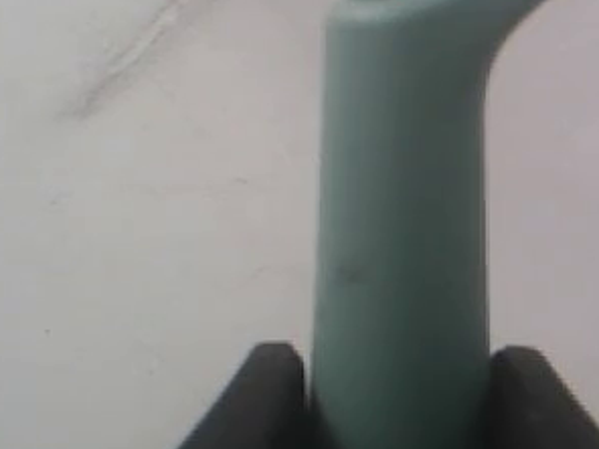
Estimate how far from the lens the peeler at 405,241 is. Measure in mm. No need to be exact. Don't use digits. One hundred four millimetres.
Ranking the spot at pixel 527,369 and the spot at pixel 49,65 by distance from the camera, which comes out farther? The spot at pixel 49,65.
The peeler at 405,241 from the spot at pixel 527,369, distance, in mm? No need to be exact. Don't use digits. Twenty millimetres.
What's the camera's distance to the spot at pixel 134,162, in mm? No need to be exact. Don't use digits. Three hundred ten millimetres.
